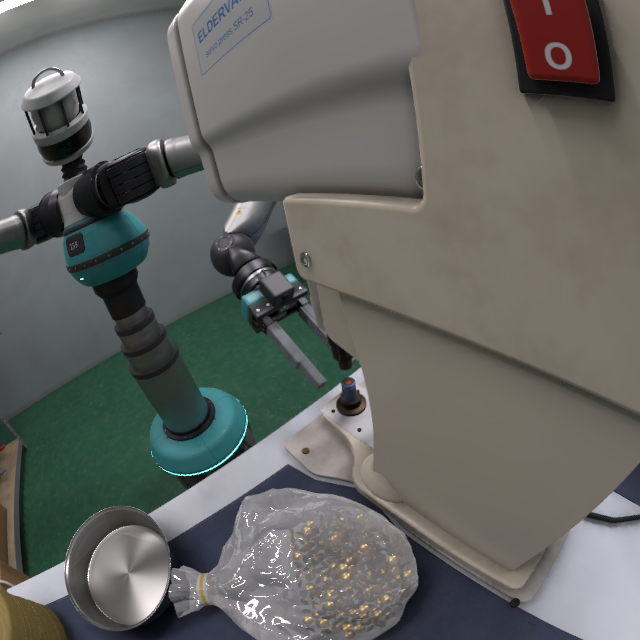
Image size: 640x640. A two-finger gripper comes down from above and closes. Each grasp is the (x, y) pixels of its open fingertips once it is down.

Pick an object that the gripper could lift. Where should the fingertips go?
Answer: [[195, 596], [230, 601]]

